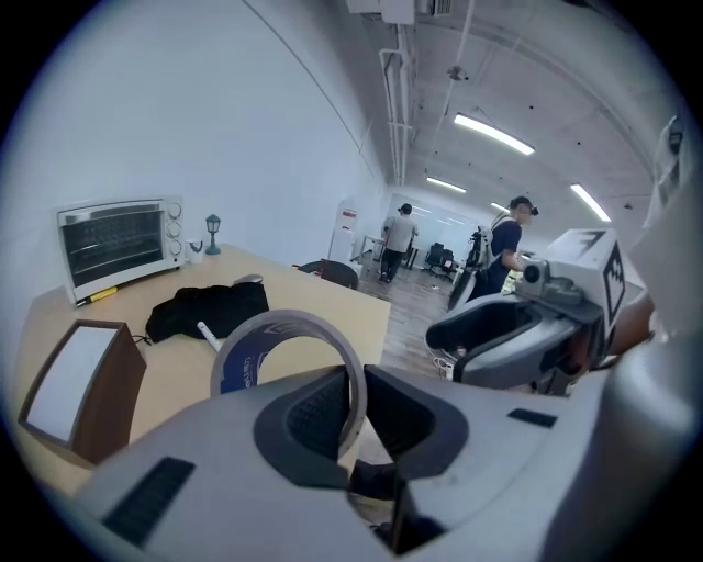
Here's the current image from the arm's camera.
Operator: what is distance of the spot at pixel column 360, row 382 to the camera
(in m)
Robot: 0.092m
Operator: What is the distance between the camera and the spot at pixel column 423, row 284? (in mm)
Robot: 3896mm
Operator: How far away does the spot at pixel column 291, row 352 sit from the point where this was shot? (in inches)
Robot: 12.6in
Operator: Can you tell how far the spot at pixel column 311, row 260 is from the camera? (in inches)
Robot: 80.7in
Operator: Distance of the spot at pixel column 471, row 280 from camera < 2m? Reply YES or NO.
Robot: YES
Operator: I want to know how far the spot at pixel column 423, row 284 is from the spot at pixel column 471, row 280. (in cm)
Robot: 274.9cm
